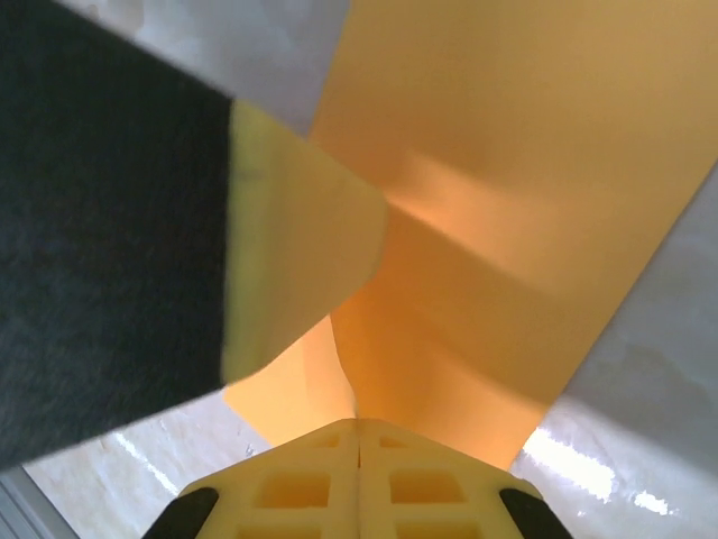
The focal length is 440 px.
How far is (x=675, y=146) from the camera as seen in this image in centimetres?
8.9

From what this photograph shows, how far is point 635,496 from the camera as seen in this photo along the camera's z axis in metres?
0.10

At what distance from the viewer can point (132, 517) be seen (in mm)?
221

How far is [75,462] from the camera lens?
0.25 metres

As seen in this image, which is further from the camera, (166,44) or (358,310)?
(166,44)

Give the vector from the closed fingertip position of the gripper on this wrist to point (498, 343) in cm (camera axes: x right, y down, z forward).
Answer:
(3.5, -1.8, 2.0)

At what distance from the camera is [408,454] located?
0.07 m

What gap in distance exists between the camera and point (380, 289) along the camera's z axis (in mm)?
129

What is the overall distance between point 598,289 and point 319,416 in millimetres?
94

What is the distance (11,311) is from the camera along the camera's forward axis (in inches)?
1.43

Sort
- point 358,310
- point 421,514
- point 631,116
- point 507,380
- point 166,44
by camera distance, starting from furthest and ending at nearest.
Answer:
point 166,44 > point 358,310 > point 507,380 > point 631,116 > point 421,514

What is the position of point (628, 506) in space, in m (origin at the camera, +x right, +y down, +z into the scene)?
(0.063, 0.055, 0.102)

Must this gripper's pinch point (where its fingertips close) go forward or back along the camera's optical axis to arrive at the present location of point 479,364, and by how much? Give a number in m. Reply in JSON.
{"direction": "forward", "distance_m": 0.023}

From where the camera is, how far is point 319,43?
128mm

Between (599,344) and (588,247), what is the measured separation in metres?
0.02

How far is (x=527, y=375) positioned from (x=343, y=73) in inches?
3.78

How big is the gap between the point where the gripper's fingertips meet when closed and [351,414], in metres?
0.05

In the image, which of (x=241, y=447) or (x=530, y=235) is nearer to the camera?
(x=530, y=235)

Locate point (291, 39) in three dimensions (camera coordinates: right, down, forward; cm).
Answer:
(-2.1, -7.1, 13.3)

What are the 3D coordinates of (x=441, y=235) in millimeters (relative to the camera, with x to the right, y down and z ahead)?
(22, -10, 117)

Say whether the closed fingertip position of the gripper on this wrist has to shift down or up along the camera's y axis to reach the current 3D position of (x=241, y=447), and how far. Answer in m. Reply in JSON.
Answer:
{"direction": "down", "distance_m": 0.032}

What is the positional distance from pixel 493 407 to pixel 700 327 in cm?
5.0

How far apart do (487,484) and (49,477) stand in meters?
0.30

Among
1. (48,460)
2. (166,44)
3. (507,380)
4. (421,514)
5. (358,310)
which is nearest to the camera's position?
(421,514)

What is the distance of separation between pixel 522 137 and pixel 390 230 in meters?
0.04

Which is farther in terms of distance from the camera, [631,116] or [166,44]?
[166,44]

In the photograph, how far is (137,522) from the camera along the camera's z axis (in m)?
0.22
